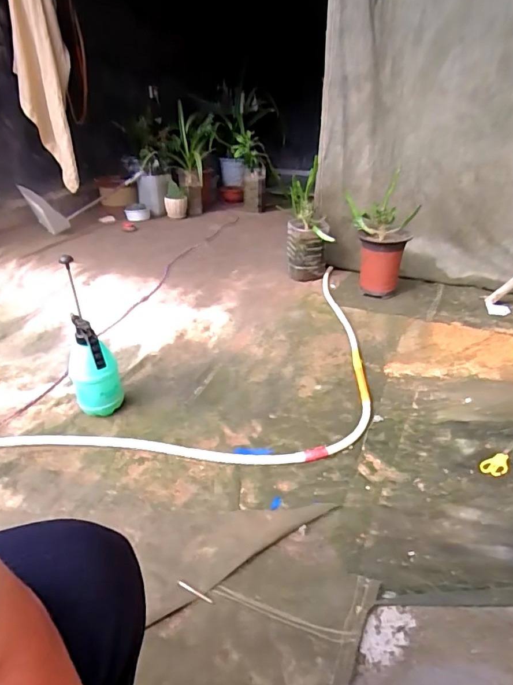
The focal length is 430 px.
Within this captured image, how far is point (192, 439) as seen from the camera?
1.146m

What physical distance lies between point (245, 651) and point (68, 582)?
441mm

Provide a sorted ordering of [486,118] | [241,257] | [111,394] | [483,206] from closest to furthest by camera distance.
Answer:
[111,394] < [486,118] < [483,206] < [241,257]

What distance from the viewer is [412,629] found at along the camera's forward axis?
65.9 cm

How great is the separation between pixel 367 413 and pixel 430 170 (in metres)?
0.904

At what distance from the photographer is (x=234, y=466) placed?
3.395 feet

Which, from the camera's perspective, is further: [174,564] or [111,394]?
[111,394]

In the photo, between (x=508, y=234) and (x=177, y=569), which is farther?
(x=508, y=234)

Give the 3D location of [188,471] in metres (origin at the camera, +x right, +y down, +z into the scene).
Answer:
(-0.165, 0.311, 1.029)

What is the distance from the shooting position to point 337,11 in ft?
4.382

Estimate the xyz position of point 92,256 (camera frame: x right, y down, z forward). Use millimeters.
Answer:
(-789, -411, 2078)

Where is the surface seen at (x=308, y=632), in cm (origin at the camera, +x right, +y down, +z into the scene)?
(8.4, 47.1, 69.4)

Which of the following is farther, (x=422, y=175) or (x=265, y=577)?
(x=422, y=175)

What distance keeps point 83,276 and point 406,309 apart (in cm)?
140.3

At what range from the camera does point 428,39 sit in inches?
52.39

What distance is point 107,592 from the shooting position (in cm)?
38.3

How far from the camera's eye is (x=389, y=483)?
94.4 centimetres

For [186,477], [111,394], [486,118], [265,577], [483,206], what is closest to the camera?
[265,577]

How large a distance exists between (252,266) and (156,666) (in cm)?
143.8

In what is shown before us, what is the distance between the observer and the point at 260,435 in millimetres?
1116

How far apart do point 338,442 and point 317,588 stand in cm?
36.5

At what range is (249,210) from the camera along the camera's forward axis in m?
2.780

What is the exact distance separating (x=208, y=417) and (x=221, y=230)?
134.0 centimetres
